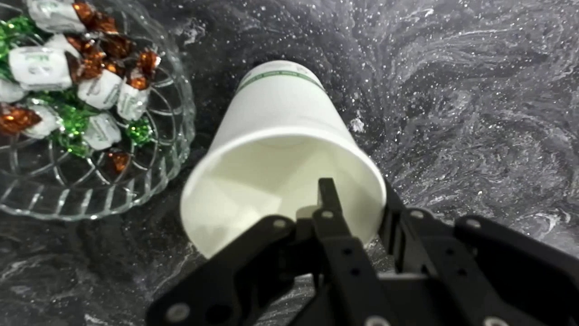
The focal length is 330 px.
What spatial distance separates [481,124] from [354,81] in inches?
5.47

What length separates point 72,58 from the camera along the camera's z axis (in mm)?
169

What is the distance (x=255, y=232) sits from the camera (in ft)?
0.375

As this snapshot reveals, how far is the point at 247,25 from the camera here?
0.207 m

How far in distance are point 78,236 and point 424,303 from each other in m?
0.258

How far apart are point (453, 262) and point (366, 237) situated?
67 millimetres

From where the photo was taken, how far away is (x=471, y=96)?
282 millimetres

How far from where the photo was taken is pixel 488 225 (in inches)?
4.63

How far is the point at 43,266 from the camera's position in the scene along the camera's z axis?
0.258 meters

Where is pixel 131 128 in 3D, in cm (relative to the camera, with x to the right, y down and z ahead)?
(-9.9, -2.2, 20.6)

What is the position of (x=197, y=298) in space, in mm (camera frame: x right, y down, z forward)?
(-24, 35, 85)

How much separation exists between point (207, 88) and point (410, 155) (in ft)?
0.611

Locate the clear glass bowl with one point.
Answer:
(187, 118)

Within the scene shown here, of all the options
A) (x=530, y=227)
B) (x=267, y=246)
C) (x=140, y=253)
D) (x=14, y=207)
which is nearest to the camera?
(x=267, y=246)

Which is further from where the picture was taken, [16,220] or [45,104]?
[16,220]

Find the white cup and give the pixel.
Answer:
[284, 104]

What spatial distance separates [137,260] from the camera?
0.915 ft

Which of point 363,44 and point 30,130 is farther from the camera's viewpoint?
point 363,44

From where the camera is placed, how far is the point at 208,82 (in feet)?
0.718
